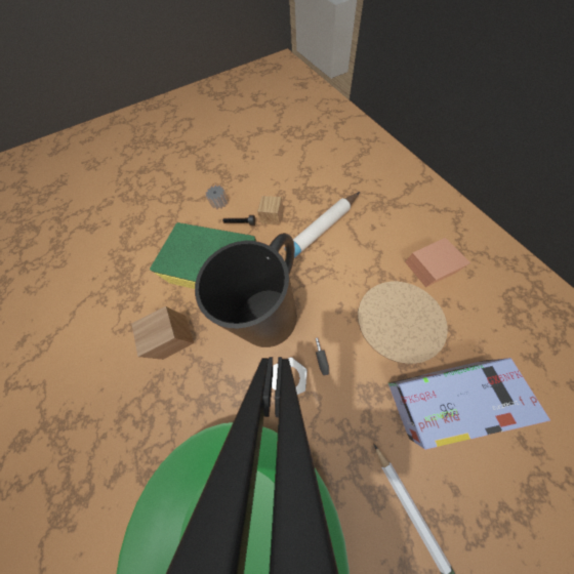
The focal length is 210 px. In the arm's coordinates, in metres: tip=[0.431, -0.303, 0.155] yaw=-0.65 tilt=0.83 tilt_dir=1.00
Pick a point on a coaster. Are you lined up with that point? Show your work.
Coaster: pixel (402, 322)
Where the gripper would land if lowered straight down: (291, 370)
Offset right in the picture ≈ 0.117 m
Offset up in the picture ≈ 0.049 m
Picture right, in the arm's axes = (cos(yaw), sin(yaw)) = (cos(-0.65), sin(-0.65)) = (0.796, -0.605)
Picture up, in the arm's axes = (-sin(yaw), cos(yaw)) = (0.605, 0.796)
Move = offset right × picture right + offset up × picture up = 0.117 × (0.796, -0.605) + 0.049 × (0.605, 0.796) = (0.123, -0.032) m
New position = tip + move = (0.431, -0.303) + (0.123, -0.032) = (0.554, -0.335) m
Length of the move = √(0.123² + (-0.032)²) = 0.127 m
Lined up (within 0.02 m)? 0.127 ≥ 0.02, so no
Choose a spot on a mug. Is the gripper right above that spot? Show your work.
Mug: pixel (250, 290)
Where the gripper would land if lowered straight down: (291, 370)
Offset right in the picture ≈ -0.047 m
Offset up in the picture ≈ 0.083 m
Picture right, in the arm's axes = (cos(yaw), sin(yaw)) = (cos(-0.65), sin(-0.65)) = (0.796, -0.605)
Picture up, in the arm's axes = (-sin(yaw), cos(yaw)) = (0.605, 0.796)
Move = offset right × picture right + offset up × picture up = -0.047 × (0.796, -0.605) + 0.083 × (0.605, 0.796) = (0.013, 0.095) m
New position = tip + move = (0.431, -0.303) + (0.013, 0.095) = (0.444, -0.208) m
Length of the move = √(0.013² + 0.095²) = 0.096 m
Lined up (within 0.02 m)? 0.096 ≥ 0.02, so no
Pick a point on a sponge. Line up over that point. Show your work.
Sponge: pixel (191, 251)
Where the gripper would land if lowered straight down: (291, 370)
Offset right in the picture ≈ -0.116 m
Offset up in the picture ≈ 0.125 m
Picture right, in the arm's axes = (cos(yaw), sin(yaw)) = (cos(-0.65), sin(-0.65)) = (0.796, -0.605)
Picture up, in the arm's axes = (-sin(yaw), cos(yaw)) = (0.605, 0.796)
Move = offset right × picture right + offset up × picture up = -0.116 × (0.796, -0.605) + 0.125 × (0.605, 0.796) = (-0.017, 0.170) m
New position = tip + move = (0.431, -0.303) + (-0.017, 0.170) = (0.414, -0.133) m
Length of the move = √((-0.017)² + 0.170²) = 0.171 m
Lined up before the move (within 0.02 m)? 0.171 ≥ 0.02, so no
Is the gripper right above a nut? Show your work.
Nut: pixel (301, 372)
Where the gripper would land if lowered straight down: (291, 370)
Offset right in the picture ≈ 0.011 m
Offset up in the picture ≈ -0.003 m
Picture right, in the arm's axes = (cos(yaw), sin(yaw)) = (cos(-0.65), sin(-0.65)) = (0.796, -0.605)
Picture up, in the arm's axes = (-sin(yaw), cos(yaw)) = (0.605, 0.796)
Move = offset right × picture right + offset up × picture up = 0.011 × (0.796, -0.605) + (-0.003) × (0.605, 0.796) = (0.007, -0.009) m
New position = tip + move = (0.431, -0.303) + (0.007, -0.009) = (0.438, -0.312) m
Length of the move = √(0.007² + (-0.009)²) = 0.011 m
Lined up (within 0.02 m)? 0.011 < 0.02, so yes
